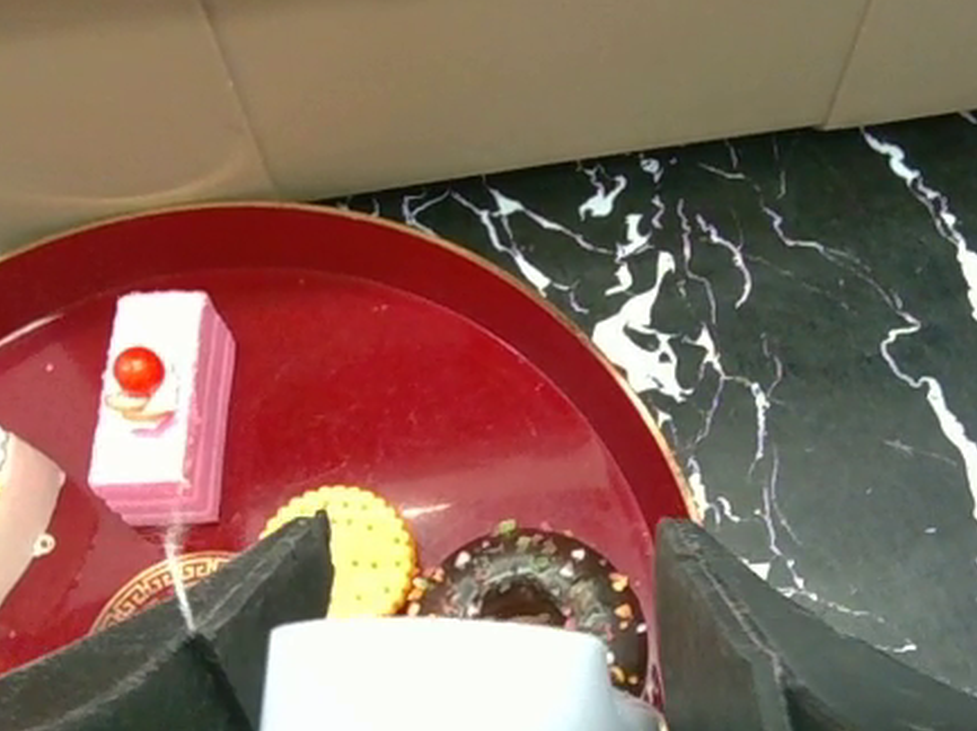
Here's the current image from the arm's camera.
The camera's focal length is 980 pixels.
- If this photo were flipped vertically, top to bottom, would the orange cookie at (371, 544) be on the left or right side of the pink cake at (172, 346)? Format: JSON
- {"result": "right"}
- A person stands opposite the camera, facing it. Is 'reach right from the pink cake' the right advice for getting the orange cookie? Format: JSON
- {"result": "no"}
- If this photo were flipped upside down, would the orange cookie appear above the pink cake? Format: JSON
- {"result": "yes"}
- Using the usual image convention with the origin at the top-left corner, which has a smaller row index: the orange cookie or the pink cake? Format: JSON
- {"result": "the pink cake"}
